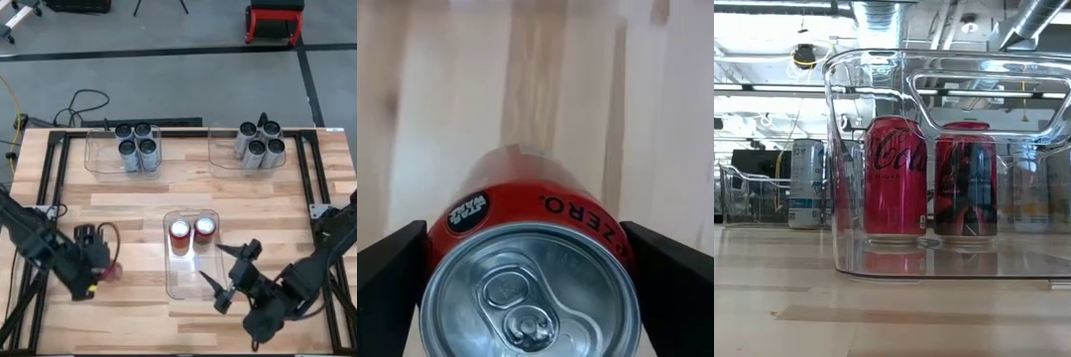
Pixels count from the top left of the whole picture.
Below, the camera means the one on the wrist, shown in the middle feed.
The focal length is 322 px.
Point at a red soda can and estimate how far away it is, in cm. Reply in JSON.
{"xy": [529, 228], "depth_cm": 7.6}
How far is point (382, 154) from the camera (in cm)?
27.4
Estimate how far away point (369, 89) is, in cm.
27.4
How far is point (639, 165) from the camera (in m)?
0.271
